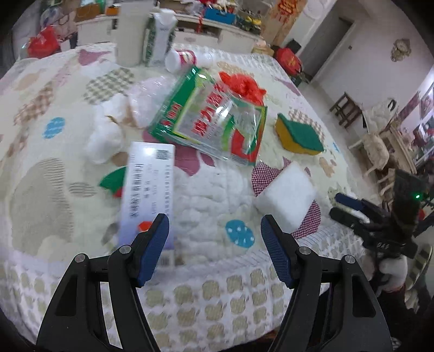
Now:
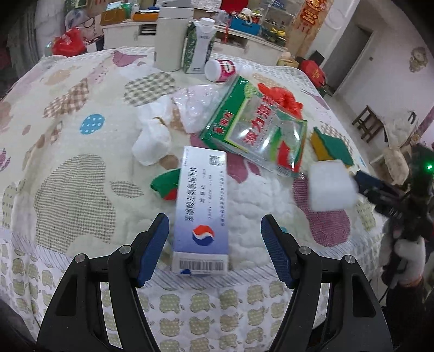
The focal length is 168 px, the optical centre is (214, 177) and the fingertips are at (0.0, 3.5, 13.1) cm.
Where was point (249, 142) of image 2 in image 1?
[198, 132]
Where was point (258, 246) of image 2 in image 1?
[210, 240]
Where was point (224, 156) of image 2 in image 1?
[172, 149]
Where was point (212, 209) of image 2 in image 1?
[157, 204]
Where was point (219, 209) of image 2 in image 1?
[164, 204]
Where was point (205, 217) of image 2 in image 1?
[149, 213]
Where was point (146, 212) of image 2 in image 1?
[99, 211]
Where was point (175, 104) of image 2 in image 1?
[128, 100]
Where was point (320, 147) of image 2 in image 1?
[285, 134]
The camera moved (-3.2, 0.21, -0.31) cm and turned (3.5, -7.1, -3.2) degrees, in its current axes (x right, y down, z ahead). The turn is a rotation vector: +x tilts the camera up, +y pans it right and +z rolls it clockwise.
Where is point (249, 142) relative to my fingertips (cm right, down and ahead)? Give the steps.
Match in image 1: (198, 132)
Lens distortion: small
With the camera's turn undone = (198, 132) rotated by (-3.5, 7.1, 3.2) degrees = (221, 143)
Disparity in x = 221 − 249 = -28 px
Pixels from centre = 221 − 214 = 7 px
Depth = (focal length × move right − pixels from centre × move ahead) ÷ disparity = (168 × (-3.2) − 7 × (-0.31)) ÷ (-28) = (-537.6 − (-2.17)) ÷ (-28) = -535.43 ÷ (-28) = 19.1 cm
Right of the camera ≈ 4.0 cm
Down from the camera ≈ -4.2 cm
Offset = (right, down, depth) − fingertips = (4.0, -4.2, 19.1) − (0.0, 3.5, 13.1) = (4.0, -7.7, 6.0) cm
Between the fingers? no
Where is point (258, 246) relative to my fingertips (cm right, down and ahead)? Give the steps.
Match in image 1: (210, 240)
Lens distortion: too large to triangulate
Estimated depth ≈ 15.4 cm
Right of the camera ≈ 4.4 cm
Down from the camera ≈ 6.9 cm
Offset = (right, down, depth) − fingertips = (4.4, 6.9, 15.4) − (0.0, 3.5, 13.1) = (4.4, 3.4, 2.3) cm
Between the fingers? no
